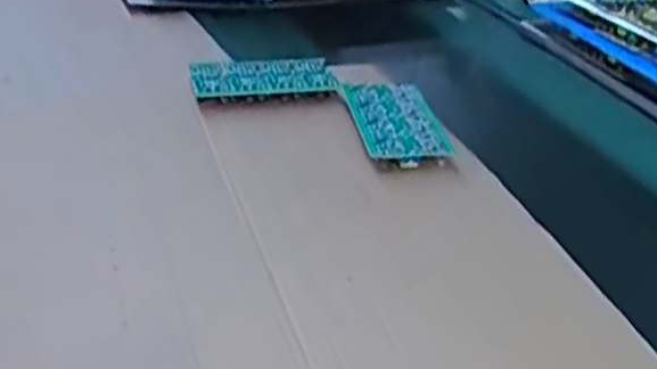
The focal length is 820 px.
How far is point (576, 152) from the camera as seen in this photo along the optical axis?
0.917m

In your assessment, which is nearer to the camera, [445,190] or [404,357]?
[445,190]

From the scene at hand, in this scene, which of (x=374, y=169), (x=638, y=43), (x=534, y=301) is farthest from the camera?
(x=638, y=43)

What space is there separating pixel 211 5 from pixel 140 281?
56.6 cm

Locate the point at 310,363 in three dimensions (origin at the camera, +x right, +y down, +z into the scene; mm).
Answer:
(-19, 185, 845)

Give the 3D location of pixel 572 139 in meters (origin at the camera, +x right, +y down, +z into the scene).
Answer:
(0.271, -0.050, 0.924)

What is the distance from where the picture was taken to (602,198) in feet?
2.945

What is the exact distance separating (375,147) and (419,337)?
0.863 ft

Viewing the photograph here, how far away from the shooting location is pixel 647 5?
110.6 cm

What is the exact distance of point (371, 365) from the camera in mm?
876

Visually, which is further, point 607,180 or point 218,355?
point 607,180

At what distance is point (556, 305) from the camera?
0.883m

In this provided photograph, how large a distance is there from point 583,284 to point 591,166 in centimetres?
13.2

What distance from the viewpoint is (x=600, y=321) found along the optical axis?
0.898 m

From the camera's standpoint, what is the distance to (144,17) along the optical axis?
1.168 metres

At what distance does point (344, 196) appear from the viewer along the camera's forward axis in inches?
28.45

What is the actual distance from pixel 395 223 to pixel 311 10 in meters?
0.620

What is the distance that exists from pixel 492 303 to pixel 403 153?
24.6 centimetres

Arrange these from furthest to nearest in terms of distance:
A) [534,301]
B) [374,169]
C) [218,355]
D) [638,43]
1. [638,43]
2. [534,301]
3. [218,355]
4. [374,169]

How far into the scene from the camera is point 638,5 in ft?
3.652

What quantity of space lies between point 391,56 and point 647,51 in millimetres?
312

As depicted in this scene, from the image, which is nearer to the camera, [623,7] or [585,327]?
[585,327]

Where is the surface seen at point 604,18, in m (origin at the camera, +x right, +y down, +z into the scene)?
(0.365, -0.219, 1.104)
